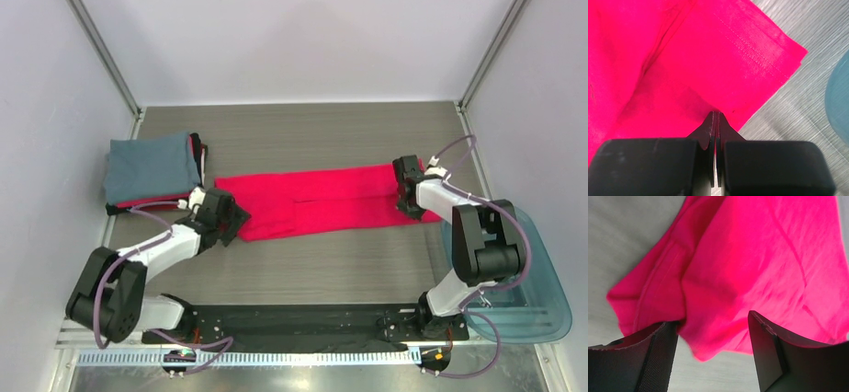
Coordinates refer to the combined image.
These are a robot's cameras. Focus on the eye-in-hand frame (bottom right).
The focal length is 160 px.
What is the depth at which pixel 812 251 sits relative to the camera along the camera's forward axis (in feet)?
0.728

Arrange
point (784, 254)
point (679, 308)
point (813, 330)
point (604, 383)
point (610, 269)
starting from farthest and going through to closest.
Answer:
point (813, 330), point (784, 254), point (679, 308), point (610, 269), point (604, 383)

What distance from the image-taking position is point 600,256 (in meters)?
0.103

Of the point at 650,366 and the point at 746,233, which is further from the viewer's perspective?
the point at 746,233

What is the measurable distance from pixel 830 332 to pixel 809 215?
1.103 ft

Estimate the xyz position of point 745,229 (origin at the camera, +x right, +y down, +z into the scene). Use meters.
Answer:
(0.024, -0.060, 0.145)

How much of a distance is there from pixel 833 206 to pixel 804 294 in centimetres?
12.5

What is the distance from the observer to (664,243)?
0.118 meters

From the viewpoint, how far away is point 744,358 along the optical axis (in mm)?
246

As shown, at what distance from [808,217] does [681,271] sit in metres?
0.167

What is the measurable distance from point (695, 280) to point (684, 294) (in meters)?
0.015

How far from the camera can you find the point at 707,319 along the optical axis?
0.146 meters

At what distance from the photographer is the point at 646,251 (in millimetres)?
116

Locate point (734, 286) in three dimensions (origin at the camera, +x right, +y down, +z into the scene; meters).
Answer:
(0.015, -0.009, 0.162)

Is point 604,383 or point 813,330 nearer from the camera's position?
point 604,383

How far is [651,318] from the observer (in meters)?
0.124

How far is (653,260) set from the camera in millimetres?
118
